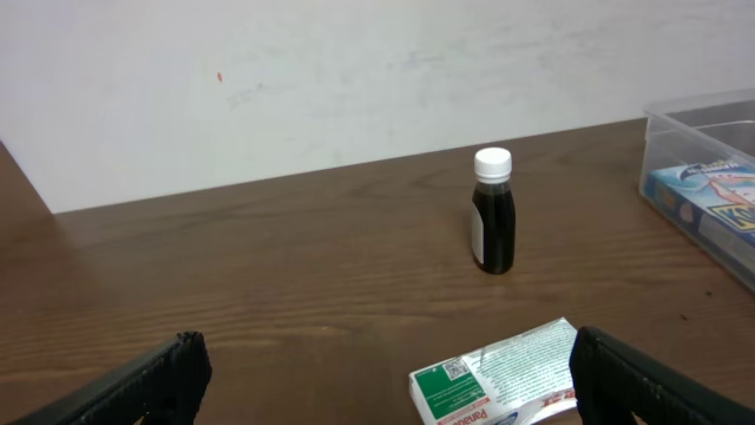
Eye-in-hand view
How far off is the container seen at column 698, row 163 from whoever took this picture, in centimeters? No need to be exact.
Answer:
33
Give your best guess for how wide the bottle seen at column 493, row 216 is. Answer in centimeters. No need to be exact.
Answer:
3
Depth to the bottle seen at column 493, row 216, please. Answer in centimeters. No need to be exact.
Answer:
33
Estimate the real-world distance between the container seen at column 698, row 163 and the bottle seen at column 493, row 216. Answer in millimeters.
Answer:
184
